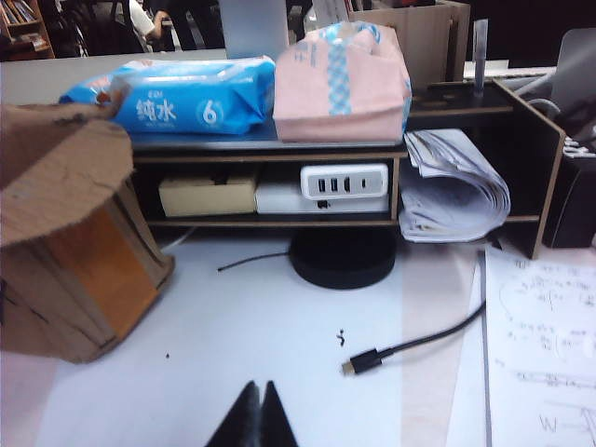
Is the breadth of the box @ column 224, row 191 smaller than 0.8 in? No
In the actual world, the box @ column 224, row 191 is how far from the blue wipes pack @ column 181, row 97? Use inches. 3.7
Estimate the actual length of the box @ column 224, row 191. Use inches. 3.7
